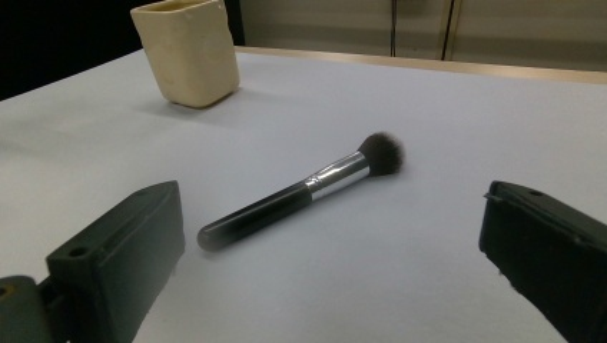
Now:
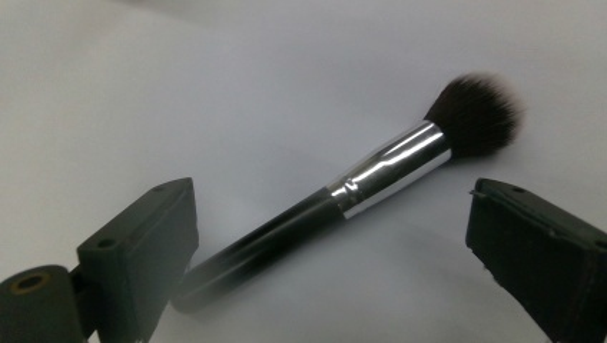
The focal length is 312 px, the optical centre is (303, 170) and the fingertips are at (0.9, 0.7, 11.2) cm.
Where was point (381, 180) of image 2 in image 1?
[333, 179]
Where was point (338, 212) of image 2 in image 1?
[309, 194]
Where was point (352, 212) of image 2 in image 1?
[316, 196]
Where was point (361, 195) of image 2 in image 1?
[322, 185]
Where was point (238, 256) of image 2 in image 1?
[241, 217]
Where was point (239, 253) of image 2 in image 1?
[242, 215]
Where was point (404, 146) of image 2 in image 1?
[345, 161]
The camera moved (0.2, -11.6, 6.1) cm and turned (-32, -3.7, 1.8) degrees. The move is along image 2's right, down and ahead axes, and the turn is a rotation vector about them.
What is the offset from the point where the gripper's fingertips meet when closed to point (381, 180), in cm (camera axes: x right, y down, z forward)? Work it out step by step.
Same point in image 1: (333, 179)
Lens distortion: small
Corrected for the turn = (333, 179) rotated by (32, 3.7, -1.8) degrees = (358, -15)
Shift in y = -15 − 180 = -195 px
Pixels from centre = -15 − 170 = -185 px
Depth = (focal length × move down − pixels from centre × move ahead) / shift = (312 × (-11.6) − (-185) × 6.1) / (-195) = (-3619.2 − (-1128.5)) / (-195) = -2490.7 / (-195) = 12.8 cm
Right of the camera = (x − centre x) × depth / focal length = (381 − 303) × 12.8 / 312 = 3.2 cm
Down from the camera = (y − centre y) × depth / focal length = (180 − 170) × 12.8 / 312 = 0.4 cm
Offset = (right, down, depth) − fingertips = (3.2, 0.4, 12.8) − (0.9, 0.7, 11.2) = (2.3, -0.3, 1.6) cm
Between the fingers? no
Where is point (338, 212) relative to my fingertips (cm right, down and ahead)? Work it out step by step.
Same point in image 1: (309, 194)
Lens distortion: small
Corrected for the turn = (309, 194) rotated by (32, 3.7, -1.8) degrees = (330, 6)
Shift in y = 6 − 212 = -206 px
Pixels from centre = 6 − 170 = -164 px
Depth = (focal length × move down − pixels from centre × move ahead) / shift = (312 × (-11.6) − (-164) × 6.1) / (-206) = (-3619.2 − (-1000.4)) / (-206) = -2618.8 / (-206) = 12.7 cm
Right of the camera = (x − centre x) × depth / focal length = (338 − 303) × 12.7 / 312 = 1.4 cm
Down from the camera = (y − centre y) × depth / focal length = (212 − 170) × 12.7 / 312 = 1.7 cm
Offset = (right, down, depth) − fingertips = (1.4, 1.7, 12.7) − (0.9, 0.7, 11.2) = (0.5, 1.0, 1.5) cm
Between the fingers? maybe
